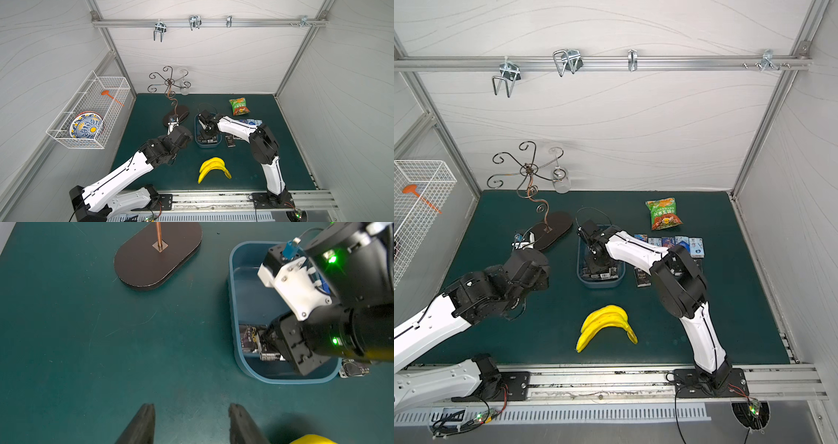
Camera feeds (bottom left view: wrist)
The left/right displacement of the blue-grey storage box seen at (232,283) relative to the tool tip is 68 mm to the right.
Along the tool axis, the blue-grey storage box seen at (232,283) sits beyond the tool tip by 232 mm.
